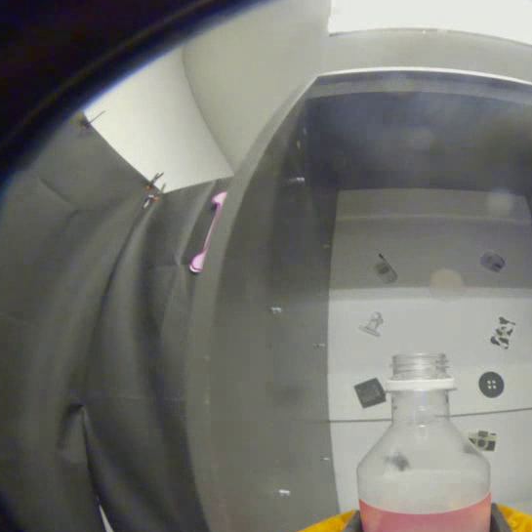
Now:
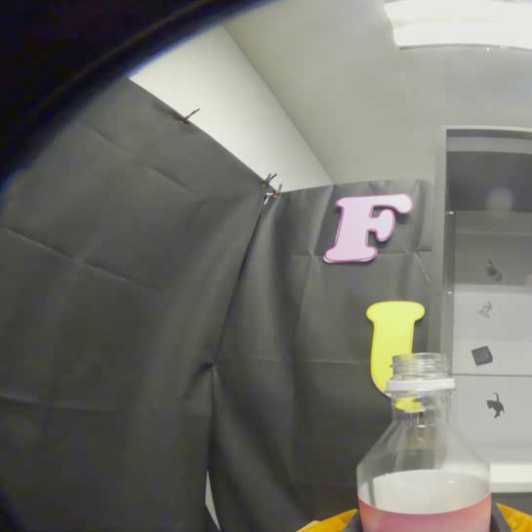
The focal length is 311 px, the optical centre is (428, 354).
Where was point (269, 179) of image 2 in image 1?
[155, 178]
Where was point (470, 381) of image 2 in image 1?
[358, 428]
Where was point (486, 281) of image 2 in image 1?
[375, 284]
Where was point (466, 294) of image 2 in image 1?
[346, 303]
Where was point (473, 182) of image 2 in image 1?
[354, 143]
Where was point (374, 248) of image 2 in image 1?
hidden
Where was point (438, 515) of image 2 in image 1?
moved
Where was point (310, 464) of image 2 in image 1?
[199, 523]
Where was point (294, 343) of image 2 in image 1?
[156, 376]
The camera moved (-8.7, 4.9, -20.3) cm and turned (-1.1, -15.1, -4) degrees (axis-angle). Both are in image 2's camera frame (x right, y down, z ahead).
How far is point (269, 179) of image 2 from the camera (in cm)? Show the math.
In image 1: (155, 178)
Lens distortion: too large to triangulate
Depth by eye ≈ 109.6 cm
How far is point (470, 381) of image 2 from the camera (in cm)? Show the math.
In image 1: (358, 428)
Lens distortion: too large to triangulate
Depth by eye ≈ 64.8 cm
